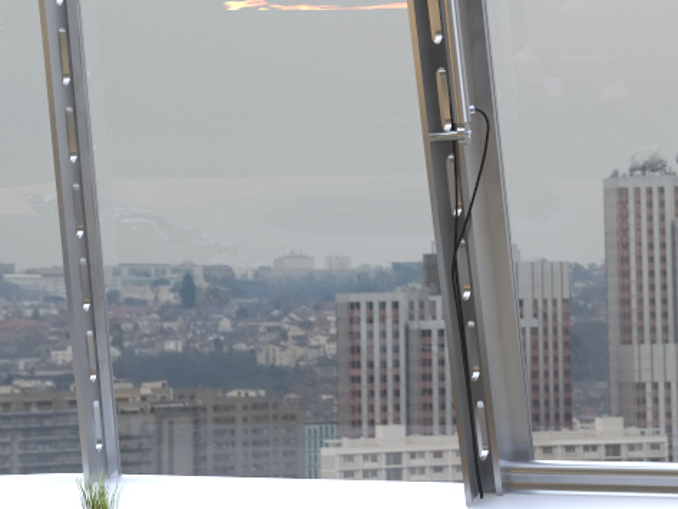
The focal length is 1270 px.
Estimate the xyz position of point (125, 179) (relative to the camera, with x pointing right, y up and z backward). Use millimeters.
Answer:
(-833, 291, -5057)

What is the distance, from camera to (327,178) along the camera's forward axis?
470 cm

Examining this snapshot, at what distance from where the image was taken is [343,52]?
4560mm

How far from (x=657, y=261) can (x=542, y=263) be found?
40cm

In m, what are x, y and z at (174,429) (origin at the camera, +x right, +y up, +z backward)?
(-0.67, -0.71, -5.23)

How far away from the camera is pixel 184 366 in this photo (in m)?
5.14

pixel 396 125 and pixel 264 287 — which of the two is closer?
pixel 396 125

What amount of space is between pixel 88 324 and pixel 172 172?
2.36 feet

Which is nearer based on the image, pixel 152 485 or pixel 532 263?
pixel 532 263

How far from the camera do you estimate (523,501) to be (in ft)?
14.3

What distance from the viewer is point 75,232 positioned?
500cm

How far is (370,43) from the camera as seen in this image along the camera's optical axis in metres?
4.51

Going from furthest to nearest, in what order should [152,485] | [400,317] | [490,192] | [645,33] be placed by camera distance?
[152,485] > [400,317] > [490,192] > [645,33]

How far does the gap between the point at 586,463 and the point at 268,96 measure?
5.77 ft

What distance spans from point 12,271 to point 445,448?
73.8 inches

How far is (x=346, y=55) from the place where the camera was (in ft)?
15.0

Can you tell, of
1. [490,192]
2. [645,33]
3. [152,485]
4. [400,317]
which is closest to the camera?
[645,33]

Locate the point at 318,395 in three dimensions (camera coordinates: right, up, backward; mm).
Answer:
(-76, -543, -4919)

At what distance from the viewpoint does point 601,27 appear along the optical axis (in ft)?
13.7

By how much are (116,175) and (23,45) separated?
61 centimetres

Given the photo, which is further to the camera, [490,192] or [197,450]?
[197,450]

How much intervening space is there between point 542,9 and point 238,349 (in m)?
1.79

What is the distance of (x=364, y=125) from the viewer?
15.1ft
